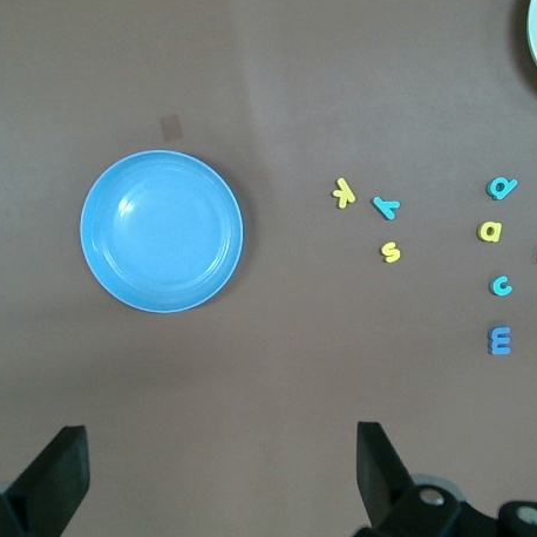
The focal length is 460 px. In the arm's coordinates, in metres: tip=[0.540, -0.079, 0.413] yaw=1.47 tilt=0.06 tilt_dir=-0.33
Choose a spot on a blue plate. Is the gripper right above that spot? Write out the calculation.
Blue plate: at (162, 217)
Where the gripper would land: (249, 262)
Offset right in the picture ≈ -0.108 m
Offset up in the picture ≈ 0.059 m
Picture right, in the arm's axes = (cos(yaw), sin(yaw)) = (cos(1.47), sin(1.47)) = (0.101, 0.995)
Picture up, in the arm's axes = (-sin(yaw), cos(yaw)) = (-0.995, 0.101)
Move = offset right · picture right + offset up · picture up = -0.108 · (0.101, 0.995) + 0.059 · (-0.995, 0.101) = (-0.070, -0.102) m
New position = tip + move = (0.540, -0.079) + (-0.070, -0.102) = (0.470, -0.181) m
Distance to move = √((-0.070)² + (-0.102)²) = 0.124 m
Lined up (within 0.02 m)? 0.124 ≥ 0.02, so no
